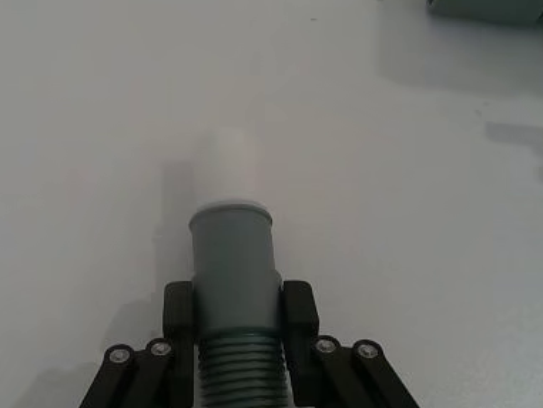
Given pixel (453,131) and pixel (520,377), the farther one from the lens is pixel (453,131).
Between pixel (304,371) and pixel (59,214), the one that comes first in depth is pixel (304,371).
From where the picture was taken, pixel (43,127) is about 19 centimeters away.
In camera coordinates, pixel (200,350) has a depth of 15 centimeters.
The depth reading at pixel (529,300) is 19 centimeters.
